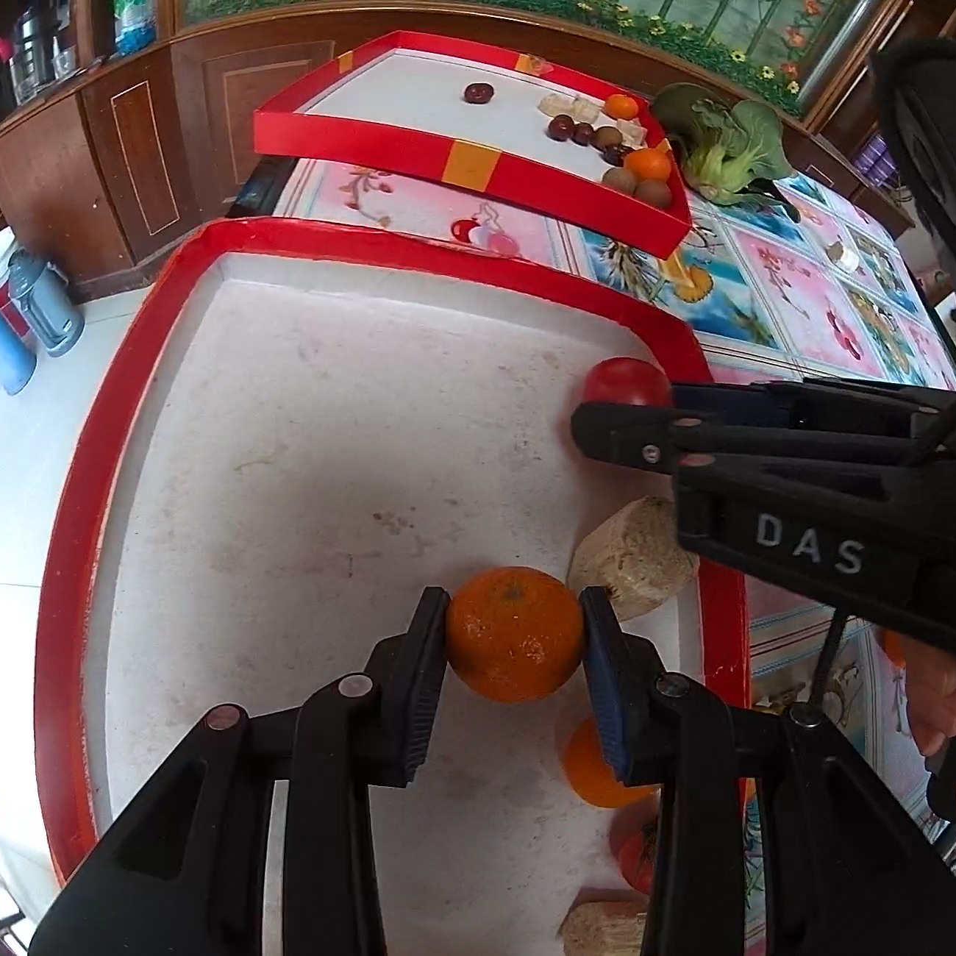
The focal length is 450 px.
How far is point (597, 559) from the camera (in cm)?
13.1
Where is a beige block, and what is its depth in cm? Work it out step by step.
Position in the image: (635, 556)
Edges: (604, 522), (663, 604)
Apparent span = sqrt((663 - 604)^2 + (604 - 522)^2) = 101 px
True span ≈ 3.0 cm
Depth = focal length * true span / apparent span = 450 * 3.0 / 101 = 13.4 cm
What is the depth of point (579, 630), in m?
0.103
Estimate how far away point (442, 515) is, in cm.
13.9
